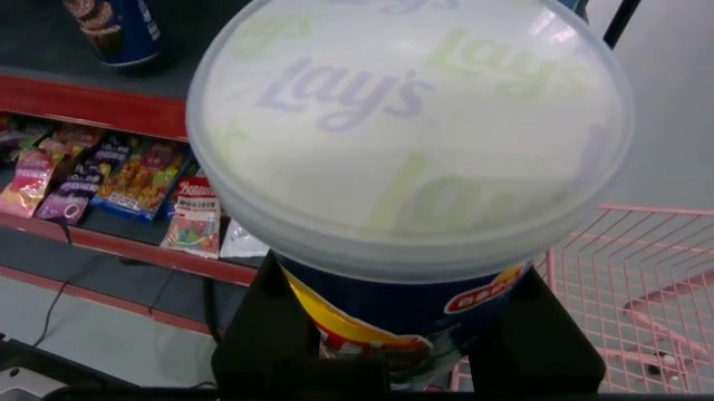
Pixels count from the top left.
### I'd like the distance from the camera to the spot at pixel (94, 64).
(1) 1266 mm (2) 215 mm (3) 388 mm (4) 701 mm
(3)

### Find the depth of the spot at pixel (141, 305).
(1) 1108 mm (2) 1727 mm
(1)

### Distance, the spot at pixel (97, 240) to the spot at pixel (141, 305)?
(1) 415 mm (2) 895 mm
(1)

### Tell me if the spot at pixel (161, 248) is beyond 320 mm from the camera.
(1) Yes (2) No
(1)

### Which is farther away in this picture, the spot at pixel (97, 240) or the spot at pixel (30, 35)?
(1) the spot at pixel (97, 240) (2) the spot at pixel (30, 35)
(1)

